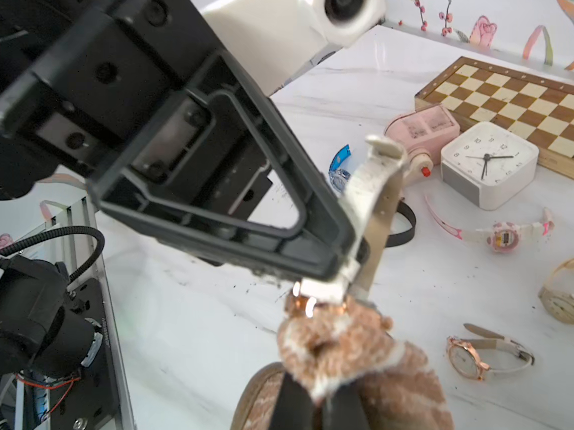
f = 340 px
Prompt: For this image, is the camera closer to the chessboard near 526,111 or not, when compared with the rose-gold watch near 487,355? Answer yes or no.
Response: no

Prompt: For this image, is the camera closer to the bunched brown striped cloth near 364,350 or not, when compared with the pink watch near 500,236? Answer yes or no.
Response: yes

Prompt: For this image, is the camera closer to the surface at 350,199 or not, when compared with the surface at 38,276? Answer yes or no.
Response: yes

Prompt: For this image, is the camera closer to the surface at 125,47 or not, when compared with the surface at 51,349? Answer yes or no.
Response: yes

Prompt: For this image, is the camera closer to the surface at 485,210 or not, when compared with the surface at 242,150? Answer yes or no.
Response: no

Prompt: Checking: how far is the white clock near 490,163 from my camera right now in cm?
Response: The estimated depth of the white clock near 490,163 from the camera is 38.3cm.

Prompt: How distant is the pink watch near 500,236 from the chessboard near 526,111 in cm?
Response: In the real scene, the chessboard near 526,111 and the pink watch near 500,236 are separated by 19.2cm, point to point.

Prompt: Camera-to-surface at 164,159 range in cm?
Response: Seen from the camera, the surface at 164,159 lies at a depth of 11.0cm.

